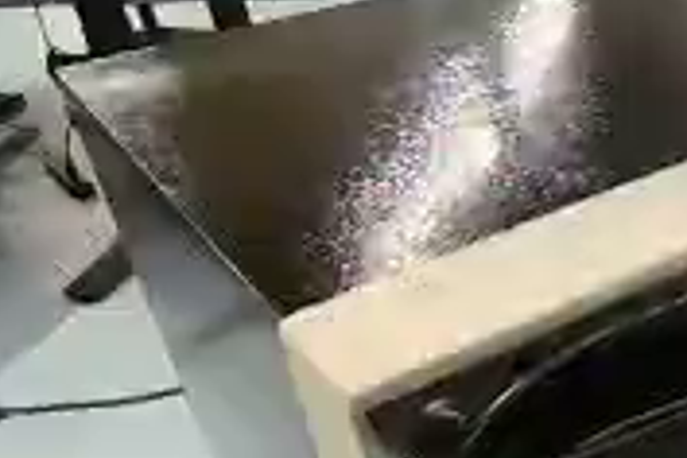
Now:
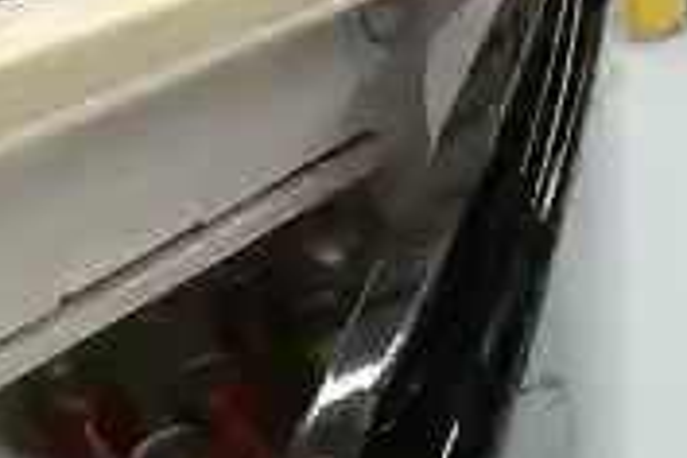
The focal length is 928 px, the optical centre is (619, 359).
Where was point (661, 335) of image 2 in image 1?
out of view
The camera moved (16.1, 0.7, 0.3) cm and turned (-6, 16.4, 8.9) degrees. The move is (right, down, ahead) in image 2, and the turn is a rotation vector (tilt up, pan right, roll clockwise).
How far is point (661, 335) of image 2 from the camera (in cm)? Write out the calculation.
In image 1: out of view, so can't triangulate
Depth ≈ 144.2 cm
